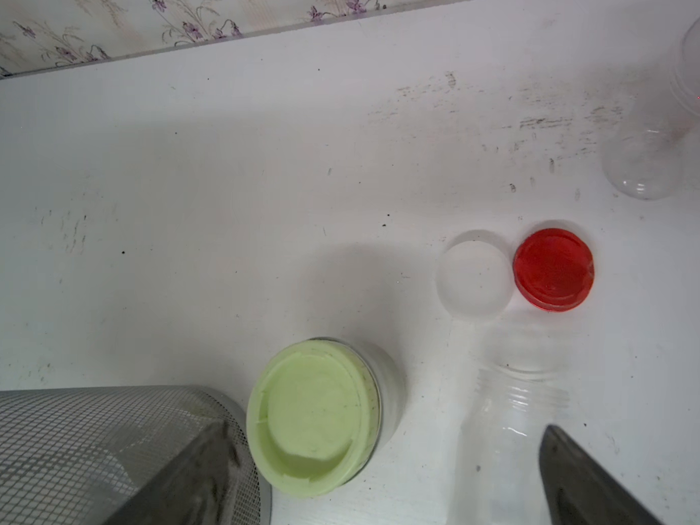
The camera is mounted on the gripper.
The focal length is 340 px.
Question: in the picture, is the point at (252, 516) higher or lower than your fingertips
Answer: lower

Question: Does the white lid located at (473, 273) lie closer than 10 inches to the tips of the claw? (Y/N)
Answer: Y

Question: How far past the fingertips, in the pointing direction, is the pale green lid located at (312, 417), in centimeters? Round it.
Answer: 8 centimeters

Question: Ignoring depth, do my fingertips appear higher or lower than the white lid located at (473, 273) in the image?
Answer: lower

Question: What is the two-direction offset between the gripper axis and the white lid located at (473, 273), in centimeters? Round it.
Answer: 8 centimeters right and 6 centimeters down

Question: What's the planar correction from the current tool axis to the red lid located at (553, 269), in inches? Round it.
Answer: 5 inches right and 2 inches down

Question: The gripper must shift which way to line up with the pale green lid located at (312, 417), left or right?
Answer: left

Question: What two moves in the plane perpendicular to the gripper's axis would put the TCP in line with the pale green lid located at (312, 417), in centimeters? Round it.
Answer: 4 centimeters left and 9 centimeters down

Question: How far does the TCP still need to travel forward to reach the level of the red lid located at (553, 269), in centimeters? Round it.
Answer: 18 centimeters

